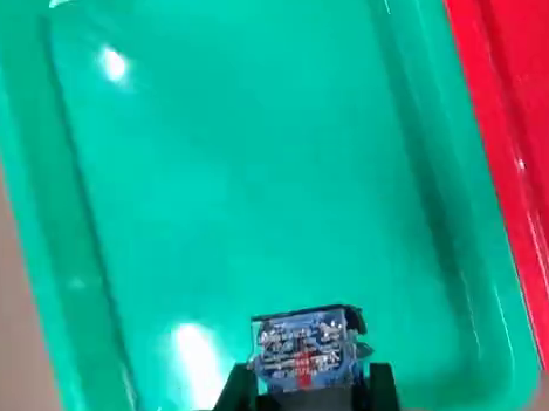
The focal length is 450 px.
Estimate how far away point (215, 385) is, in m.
0.28
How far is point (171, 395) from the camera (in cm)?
28.4
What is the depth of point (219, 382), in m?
0.28
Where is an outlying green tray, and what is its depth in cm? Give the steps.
Location: (237, 129)
Opposite edges: (21, 237), (476, 127)
Size in the image = sqrt((476 - 21)^2 + (237 - 127)^2) = 468 px
Actual size: about 26.8 cm
Depth = focal length * actual size / size in the image = 450 * 26.8 / 468 = 25.8 cm
